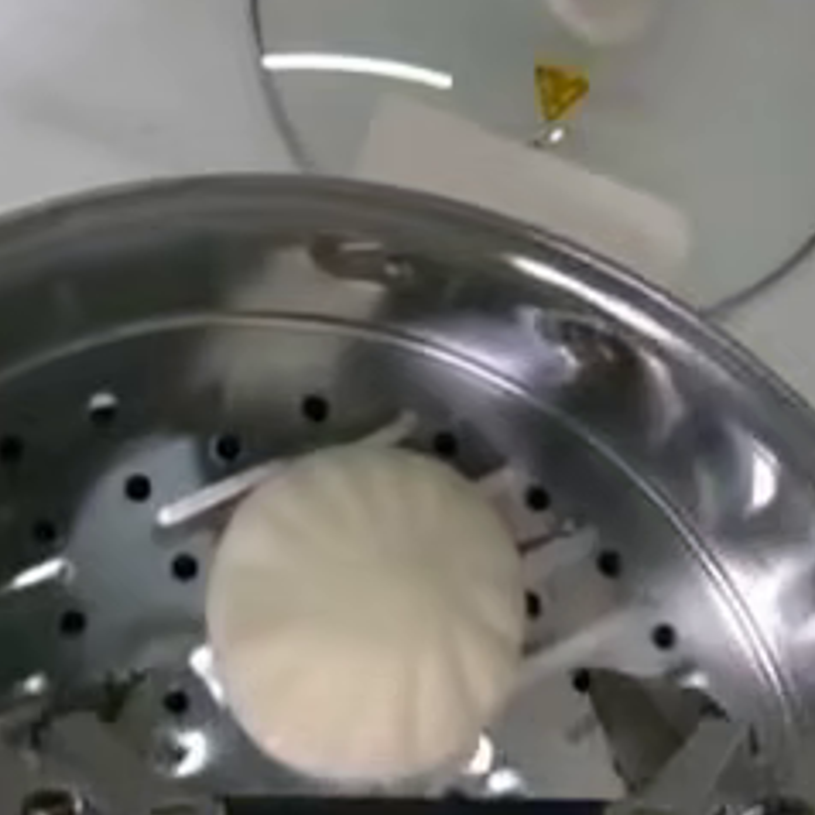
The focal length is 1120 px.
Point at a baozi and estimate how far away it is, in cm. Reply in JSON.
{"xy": [368, 614], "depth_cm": 23.5}
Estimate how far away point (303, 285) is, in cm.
26.3
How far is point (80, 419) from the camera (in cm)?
27.9
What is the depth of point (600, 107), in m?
0.485
